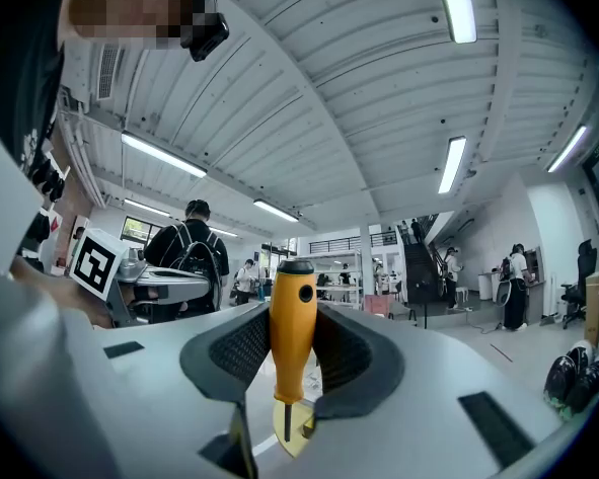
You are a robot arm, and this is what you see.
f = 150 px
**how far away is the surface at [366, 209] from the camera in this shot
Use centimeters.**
357 centimeters.

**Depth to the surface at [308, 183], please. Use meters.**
2.72 meters.

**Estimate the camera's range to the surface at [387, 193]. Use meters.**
2.87 meters.

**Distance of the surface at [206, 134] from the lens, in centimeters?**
158 centimeters.

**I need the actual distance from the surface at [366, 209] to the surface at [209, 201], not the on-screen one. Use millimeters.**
3874 millimeters.

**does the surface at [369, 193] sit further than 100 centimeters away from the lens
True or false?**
True.

